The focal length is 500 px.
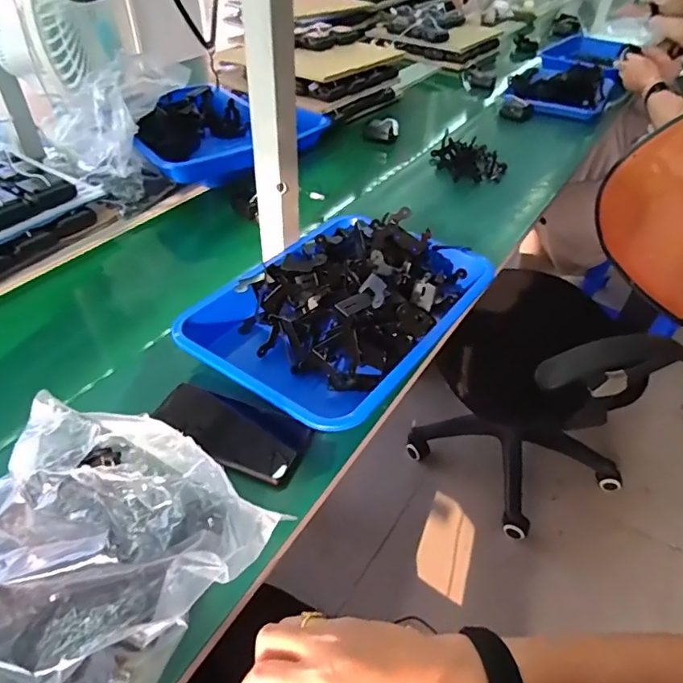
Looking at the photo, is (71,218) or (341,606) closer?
(71,218)

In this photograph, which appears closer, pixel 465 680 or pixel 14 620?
pixel 465 680

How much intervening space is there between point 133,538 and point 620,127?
187.4 centimetres

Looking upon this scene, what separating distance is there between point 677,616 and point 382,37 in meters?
1.834

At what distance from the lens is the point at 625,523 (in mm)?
1264

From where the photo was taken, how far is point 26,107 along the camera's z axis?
945mm

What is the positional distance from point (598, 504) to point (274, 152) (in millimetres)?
1191

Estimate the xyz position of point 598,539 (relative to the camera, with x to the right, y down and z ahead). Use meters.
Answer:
(0.641, 0.492, 1.249)

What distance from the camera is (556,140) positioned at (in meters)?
1.379

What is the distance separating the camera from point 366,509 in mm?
1315

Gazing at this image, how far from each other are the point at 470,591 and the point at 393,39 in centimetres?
165.8

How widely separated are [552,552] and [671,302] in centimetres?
65.5

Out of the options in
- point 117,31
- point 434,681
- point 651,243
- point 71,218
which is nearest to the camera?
point 434,681

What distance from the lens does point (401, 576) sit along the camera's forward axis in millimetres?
1255

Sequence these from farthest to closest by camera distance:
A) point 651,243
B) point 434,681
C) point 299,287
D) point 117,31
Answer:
point 651,243 > point 117,31 > point 299,287 > point 434,681

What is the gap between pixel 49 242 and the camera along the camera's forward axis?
29.78 inches

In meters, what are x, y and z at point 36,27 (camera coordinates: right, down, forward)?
(-0.453, -0.466, 0.745)

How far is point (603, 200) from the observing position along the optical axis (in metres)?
1.172

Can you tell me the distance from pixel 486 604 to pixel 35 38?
140.9 centimetres

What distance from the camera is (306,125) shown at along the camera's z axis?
3.624 feet

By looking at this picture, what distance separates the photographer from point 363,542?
4.207 ft

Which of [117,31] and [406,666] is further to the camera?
[117,31]

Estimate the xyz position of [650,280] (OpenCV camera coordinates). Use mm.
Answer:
(665, -131, 1080)
